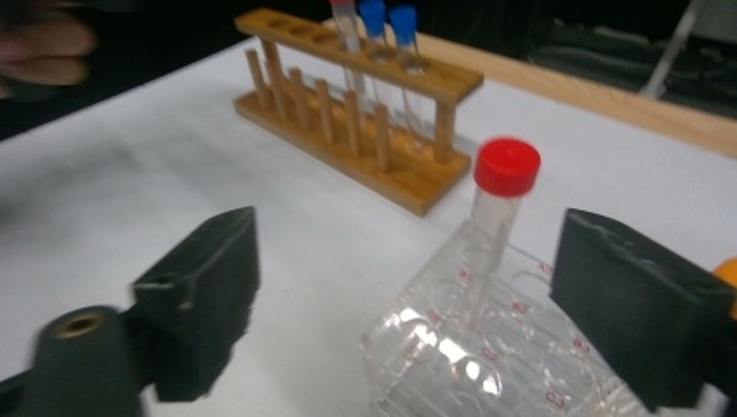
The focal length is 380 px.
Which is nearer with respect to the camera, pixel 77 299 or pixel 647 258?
pixel 647 258

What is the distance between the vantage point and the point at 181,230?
28.7cm

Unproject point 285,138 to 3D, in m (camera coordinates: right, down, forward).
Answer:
(-0.076, -0.065, 0.353)

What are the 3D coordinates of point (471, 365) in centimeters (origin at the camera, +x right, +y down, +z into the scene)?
(3.8, 5.8, 13.7)

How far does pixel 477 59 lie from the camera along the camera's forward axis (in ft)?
1.612

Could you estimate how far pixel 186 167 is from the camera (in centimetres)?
33.9

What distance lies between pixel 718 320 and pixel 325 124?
27.9 cm

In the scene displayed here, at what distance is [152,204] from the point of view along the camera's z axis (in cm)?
30.8

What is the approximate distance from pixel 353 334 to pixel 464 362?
3.74 inches

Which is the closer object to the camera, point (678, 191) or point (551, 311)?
point (551, 311)

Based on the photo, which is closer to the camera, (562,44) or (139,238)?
(139,238)

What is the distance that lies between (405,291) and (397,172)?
0.152m

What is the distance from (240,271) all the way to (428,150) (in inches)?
9.86

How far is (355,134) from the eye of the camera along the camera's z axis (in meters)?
0.291

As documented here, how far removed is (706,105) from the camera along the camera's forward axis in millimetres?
1419

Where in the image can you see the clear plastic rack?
(485, 357)

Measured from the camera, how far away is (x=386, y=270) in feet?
0.819

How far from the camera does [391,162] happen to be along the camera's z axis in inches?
11.96
